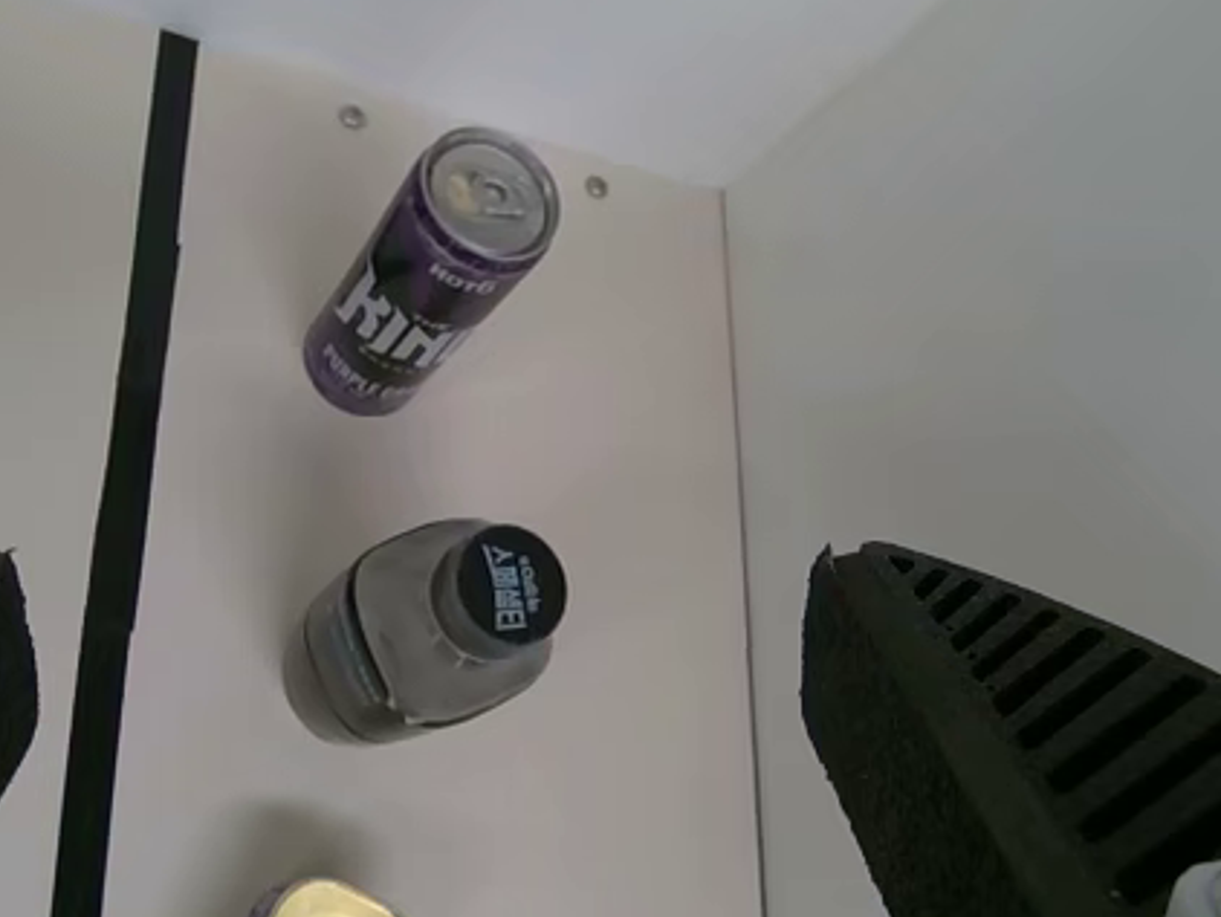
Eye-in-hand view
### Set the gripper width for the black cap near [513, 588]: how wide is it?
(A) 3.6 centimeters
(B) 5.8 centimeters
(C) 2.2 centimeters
(A)

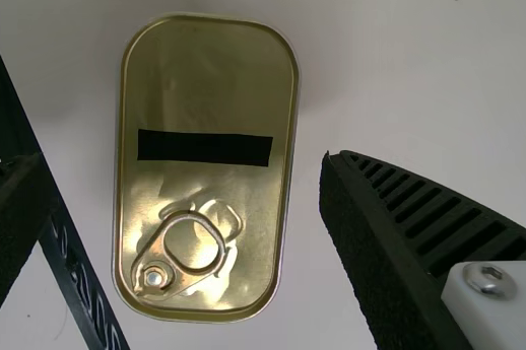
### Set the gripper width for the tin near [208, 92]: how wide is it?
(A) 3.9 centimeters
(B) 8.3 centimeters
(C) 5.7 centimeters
(C)

